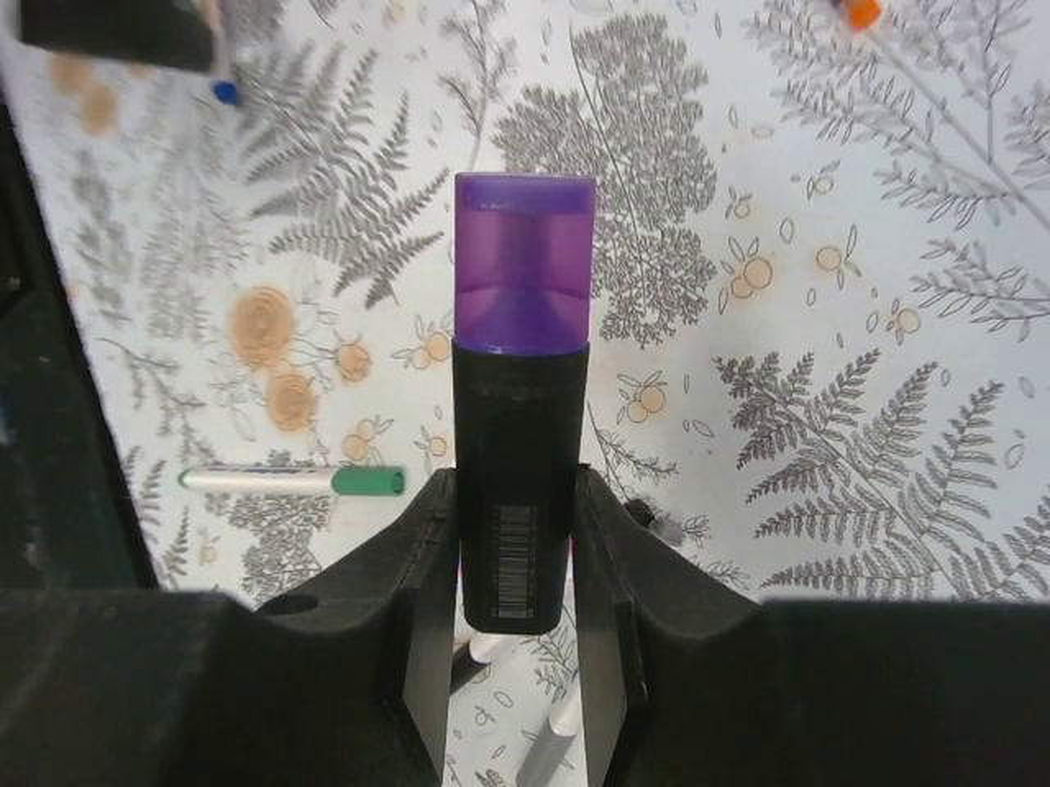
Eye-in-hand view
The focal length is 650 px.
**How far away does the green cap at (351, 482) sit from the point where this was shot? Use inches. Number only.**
11.1

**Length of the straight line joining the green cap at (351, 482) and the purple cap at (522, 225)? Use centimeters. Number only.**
18.9

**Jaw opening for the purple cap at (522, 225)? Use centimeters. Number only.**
2.7

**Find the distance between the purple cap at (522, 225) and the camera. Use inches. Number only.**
4.8

